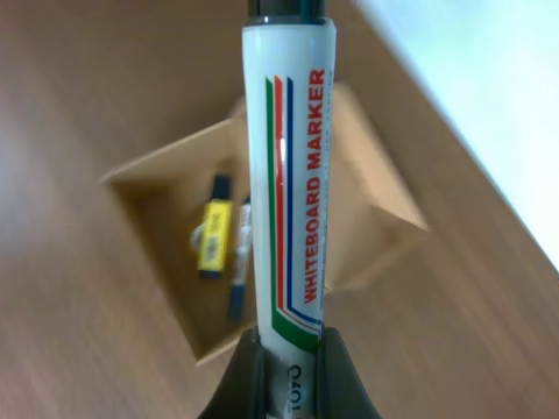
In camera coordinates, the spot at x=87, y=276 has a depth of 42.1 centimetres.
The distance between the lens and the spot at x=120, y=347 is 41.0 centimetres.
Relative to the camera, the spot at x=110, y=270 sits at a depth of 42.5 centimetres.
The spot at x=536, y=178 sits 44.2 centimetres from the camera.
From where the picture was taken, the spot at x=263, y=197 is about 6.8 centimetres away.
